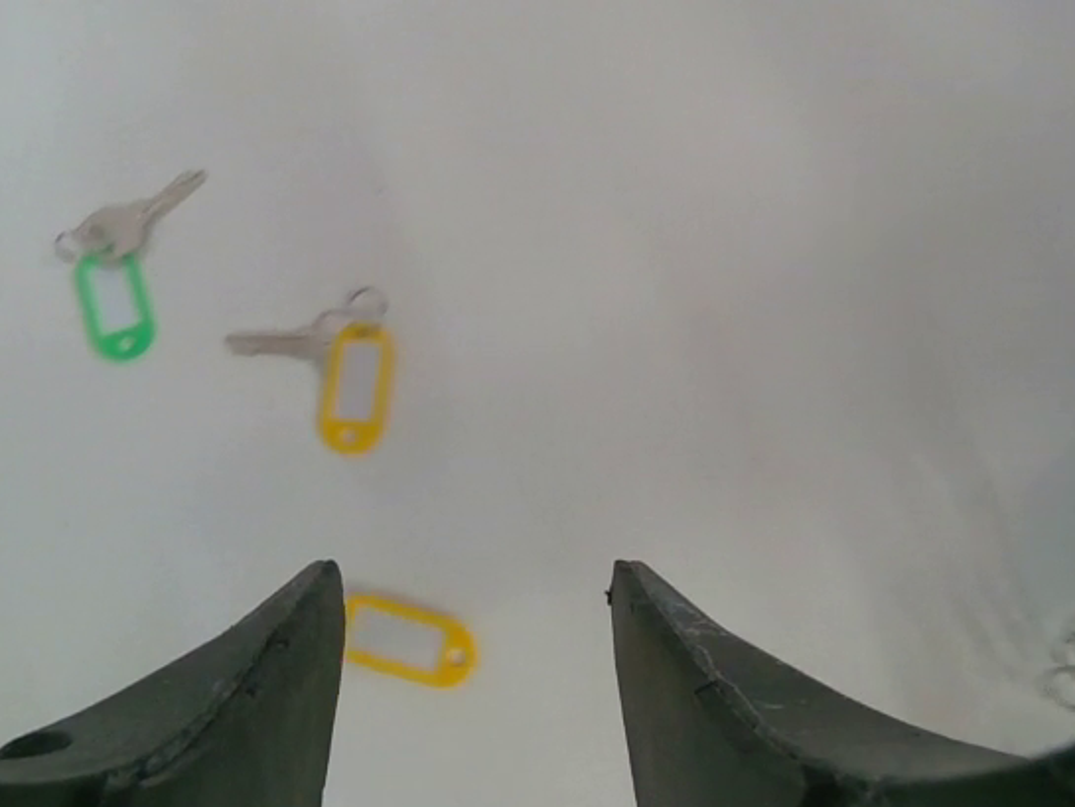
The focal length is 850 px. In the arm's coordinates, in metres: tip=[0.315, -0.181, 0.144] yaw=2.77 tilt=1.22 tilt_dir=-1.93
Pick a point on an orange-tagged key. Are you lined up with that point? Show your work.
Orange-tagged key: pixel (409, 642)
Spot straight below the gripper: (489, 670)
Gap right in the image: about -0.026 m
Gap up in the image: about 0.010 m
Image right, in the arm's axes = (cos(yaw), sin(yaw)) = (cos(2.77), sin(2.77)) = (-0.932, 0.363)
Image up, in the arm's axes = (-sin(yaw), cos(yaw)) = (-0.363, -0.932)
Move = gap right * image right + gap up * image up = -0.026 * (-0.932, 0.363) + 0.010 * (-0.363, -0.932) = (0.021, -0.019) m
Goal = tip + move = (0.315, -0.181) + (0.021, -0.019) = (0.336, -0.200) m
Length of the move = sqrt(0.021^2 + (-0.019)^2) = 0.028 m
Lined up (within 0.02 m)? 0.028 >= 0.02, so no
